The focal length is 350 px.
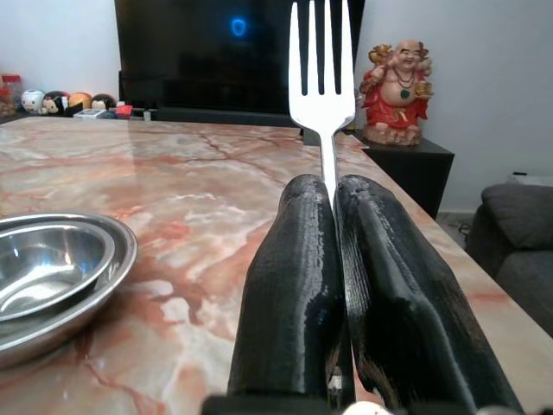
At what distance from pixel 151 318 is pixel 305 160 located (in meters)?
0.490

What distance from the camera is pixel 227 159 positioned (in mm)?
685

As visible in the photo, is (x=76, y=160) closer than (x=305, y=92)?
No

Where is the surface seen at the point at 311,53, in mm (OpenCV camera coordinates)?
(12, -54, 123)

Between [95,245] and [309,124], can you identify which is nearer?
[309,124]

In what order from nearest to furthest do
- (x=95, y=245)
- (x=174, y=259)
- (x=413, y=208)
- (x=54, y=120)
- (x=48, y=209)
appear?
(x=95, y=245) < (x=174, y=259) < (x=48, y=209) < (x=413, y=208) < (x=54, y=120)

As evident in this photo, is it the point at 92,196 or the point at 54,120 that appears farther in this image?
the point at 54,120

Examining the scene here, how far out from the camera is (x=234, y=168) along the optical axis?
0.636 metres

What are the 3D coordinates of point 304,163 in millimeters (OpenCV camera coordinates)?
(55, -83, 680)

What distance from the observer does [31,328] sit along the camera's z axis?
205mm

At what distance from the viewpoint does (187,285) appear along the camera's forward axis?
320 millimetres

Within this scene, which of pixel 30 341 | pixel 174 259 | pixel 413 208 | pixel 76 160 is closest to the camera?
pixel 30 341

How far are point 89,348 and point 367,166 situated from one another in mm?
574

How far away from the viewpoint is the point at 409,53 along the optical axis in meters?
1.530

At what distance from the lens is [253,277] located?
65 mm

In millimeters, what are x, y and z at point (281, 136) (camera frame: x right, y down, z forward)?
(13, -178, 892)

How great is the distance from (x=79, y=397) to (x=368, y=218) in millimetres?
230

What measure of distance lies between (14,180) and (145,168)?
18.8 centimetres

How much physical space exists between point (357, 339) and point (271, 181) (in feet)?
1.686

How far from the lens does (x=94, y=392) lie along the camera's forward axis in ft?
0.720

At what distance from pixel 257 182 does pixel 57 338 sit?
0.383 metres

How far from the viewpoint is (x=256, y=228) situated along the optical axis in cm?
42.5

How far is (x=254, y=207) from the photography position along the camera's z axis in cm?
48.0
